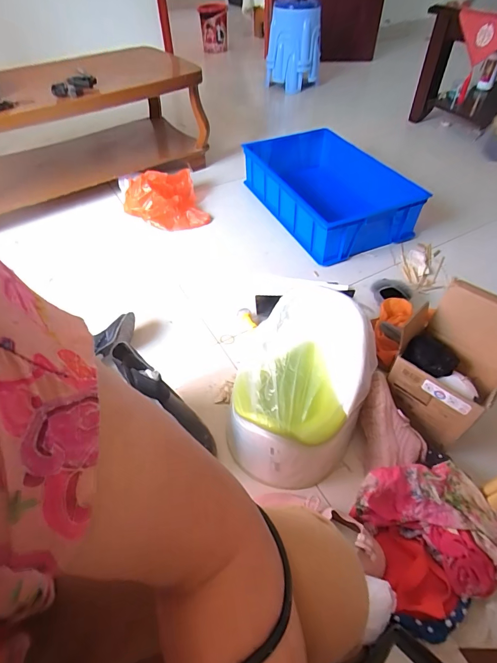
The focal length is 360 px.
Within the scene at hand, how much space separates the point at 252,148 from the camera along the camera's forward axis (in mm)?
1617

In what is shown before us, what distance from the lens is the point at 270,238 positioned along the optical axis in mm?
1361

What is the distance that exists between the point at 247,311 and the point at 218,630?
89.2cm

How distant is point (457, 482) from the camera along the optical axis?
676 mm

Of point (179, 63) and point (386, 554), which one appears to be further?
point (179, 63)

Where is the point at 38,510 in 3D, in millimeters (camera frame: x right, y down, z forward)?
(-72, 61, 125)

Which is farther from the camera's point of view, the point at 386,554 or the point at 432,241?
the point at 432,241

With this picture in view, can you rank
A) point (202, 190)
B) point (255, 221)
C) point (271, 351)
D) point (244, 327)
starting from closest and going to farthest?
point (271, 351)
point (244, 327)
point (255, 221)
point (202, 190)

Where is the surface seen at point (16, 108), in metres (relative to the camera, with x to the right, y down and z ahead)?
(-0.788, -0.759, 1.241)

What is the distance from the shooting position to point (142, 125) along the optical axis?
6.131 feet

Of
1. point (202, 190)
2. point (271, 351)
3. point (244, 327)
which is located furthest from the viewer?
point (202, 190)

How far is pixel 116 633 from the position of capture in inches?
10.68

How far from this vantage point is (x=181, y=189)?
1.499m

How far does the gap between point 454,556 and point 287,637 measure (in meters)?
0.580

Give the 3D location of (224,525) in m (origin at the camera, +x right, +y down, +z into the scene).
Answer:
(-0.013, 0.103, 0.194)

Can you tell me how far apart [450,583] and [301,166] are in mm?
1543

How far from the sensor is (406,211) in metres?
1.223

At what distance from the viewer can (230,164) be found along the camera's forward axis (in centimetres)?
171.0

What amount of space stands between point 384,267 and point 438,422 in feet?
2.089

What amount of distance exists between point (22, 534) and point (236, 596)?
0.117 m

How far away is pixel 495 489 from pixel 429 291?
2.142 ft

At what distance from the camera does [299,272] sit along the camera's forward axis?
1257 mm
